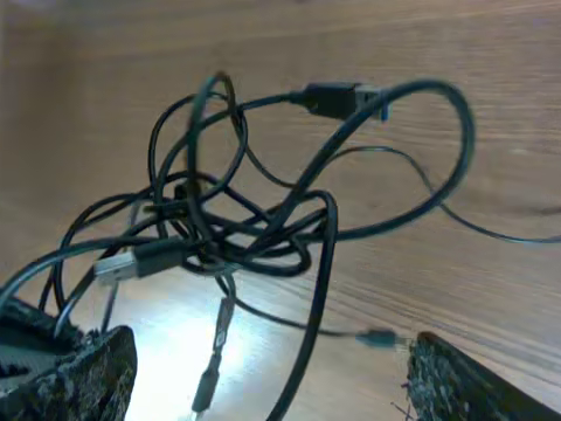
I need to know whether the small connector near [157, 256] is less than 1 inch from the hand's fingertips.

no

